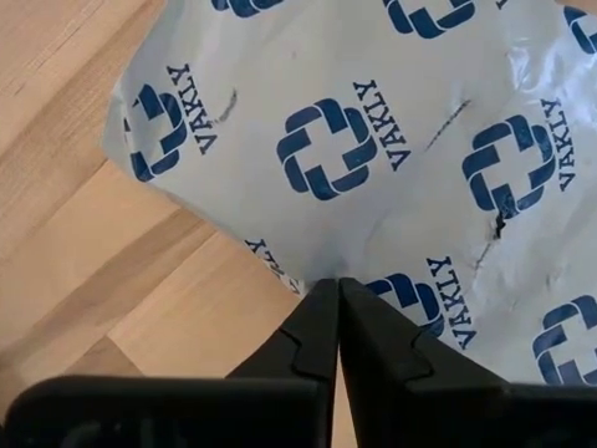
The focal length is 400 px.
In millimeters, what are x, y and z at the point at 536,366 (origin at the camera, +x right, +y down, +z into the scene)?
(67, 40, 114)

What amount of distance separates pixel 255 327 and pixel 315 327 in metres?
0.08

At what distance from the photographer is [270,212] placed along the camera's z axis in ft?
0.38

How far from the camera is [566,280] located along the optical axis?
0.379 feet

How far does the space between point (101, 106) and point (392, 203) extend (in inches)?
4.26

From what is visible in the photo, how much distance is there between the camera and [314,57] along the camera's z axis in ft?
0.37

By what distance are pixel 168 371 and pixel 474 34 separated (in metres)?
0.15

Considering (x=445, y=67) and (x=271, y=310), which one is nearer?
(x=445, y=67)

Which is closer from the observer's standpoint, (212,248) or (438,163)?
(438,163)

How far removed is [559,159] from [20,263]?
0.18m

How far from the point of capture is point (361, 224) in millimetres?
114

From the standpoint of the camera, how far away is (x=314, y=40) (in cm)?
11.4

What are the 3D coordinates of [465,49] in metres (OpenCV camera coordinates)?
(0.046, -0.048, 0.112)

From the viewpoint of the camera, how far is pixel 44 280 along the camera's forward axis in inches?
5.77

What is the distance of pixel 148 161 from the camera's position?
0.387 feet

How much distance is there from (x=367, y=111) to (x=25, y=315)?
0.14m

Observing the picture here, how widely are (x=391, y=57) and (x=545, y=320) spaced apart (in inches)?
3.37

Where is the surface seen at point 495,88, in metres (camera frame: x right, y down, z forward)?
(0.054, -0.037, 0.112)

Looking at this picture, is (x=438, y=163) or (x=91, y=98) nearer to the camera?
(x=438, y=163)

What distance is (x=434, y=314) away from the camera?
0.367 ft

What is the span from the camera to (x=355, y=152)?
0.371 ft
